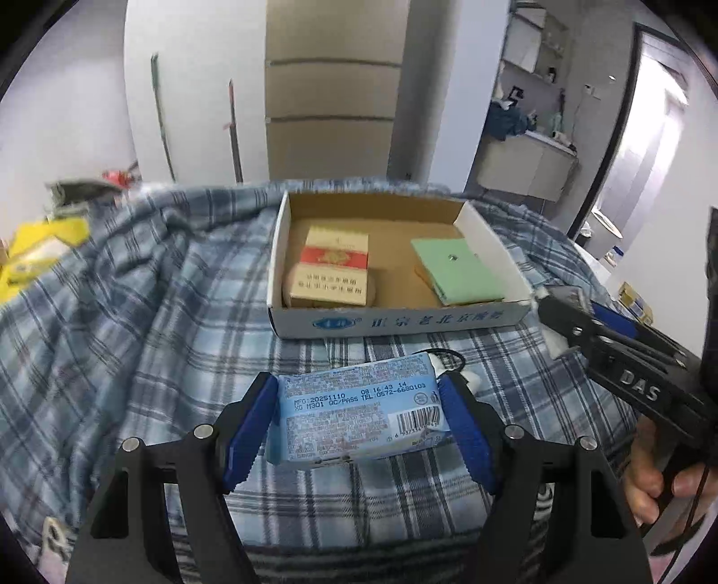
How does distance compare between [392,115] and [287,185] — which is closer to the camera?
[287,185]

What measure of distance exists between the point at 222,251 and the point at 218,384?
17.0cm

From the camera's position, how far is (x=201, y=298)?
0.787 feet

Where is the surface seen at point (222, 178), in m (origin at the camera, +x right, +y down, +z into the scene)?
(-0.841, -0.774, 1.431)

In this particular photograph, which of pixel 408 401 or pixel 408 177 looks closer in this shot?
pixel 408 401

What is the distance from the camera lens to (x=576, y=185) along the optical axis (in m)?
1.387

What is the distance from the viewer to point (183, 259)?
0.259m

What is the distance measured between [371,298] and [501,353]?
0.134m

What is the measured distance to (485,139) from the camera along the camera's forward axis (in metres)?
1.181

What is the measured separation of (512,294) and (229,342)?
28.0cm

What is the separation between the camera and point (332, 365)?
0.204 meters

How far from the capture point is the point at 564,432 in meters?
0.178

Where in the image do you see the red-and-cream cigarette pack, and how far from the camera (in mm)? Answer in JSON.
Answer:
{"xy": [330, 268], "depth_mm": 217}

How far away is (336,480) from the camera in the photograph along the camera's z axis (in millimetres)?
153

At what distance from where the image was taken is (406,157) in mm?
1481

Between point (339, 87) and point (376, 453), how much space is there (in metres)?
1.147

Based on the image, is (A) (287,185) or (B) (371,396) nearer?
(B) (371,396)

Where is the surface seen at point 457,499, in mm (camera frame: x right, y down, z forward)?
(68, 134, 146)
